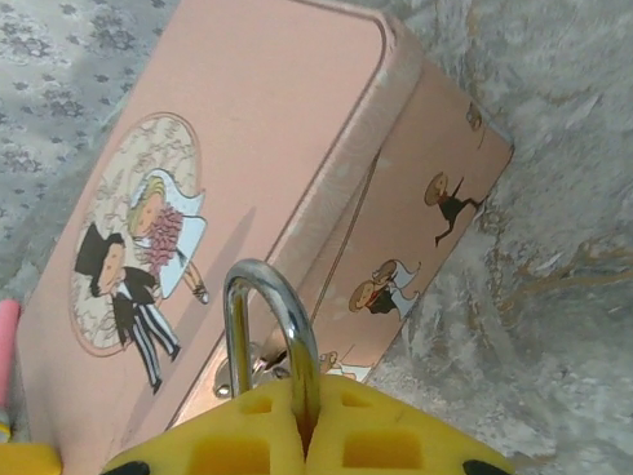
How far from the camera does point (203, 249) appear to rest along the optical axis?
7.28 inches

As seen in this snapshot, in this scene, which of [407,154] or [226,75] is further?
[226,75]

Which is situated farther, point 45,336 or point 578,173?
point 45,336

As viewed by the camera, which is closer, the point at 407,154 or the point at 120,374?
the point at 407,154

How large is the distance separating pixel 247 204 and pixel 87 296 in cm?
12.0

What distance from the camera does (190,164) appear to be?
0.209 m

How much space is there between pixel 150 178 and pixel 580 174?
0.179 meters

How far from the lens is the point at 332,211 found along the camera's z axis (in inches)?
6.23

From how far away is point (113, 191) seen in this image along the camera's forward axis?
0.842 feet

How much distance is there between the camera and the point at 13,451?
0.206 metres

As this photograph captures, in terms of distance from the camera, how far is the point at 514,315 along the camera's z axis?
18.7 cm

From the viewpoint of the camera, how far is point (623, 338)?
0.162 metres

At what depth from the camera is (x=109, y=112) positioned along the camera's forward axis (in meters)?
0.588

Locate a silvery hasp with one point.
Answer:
(234, 373)

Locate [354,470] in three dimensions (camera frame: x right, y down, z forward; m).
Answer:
(0.005, 0.029, 0.063)

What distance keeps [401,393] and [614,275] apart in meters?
0.092

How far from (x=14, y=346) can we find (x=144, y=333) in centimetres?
43.3

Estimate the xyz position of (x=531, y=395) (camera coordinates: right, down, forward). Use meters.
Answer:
(0.074, 0.054, 0.177)
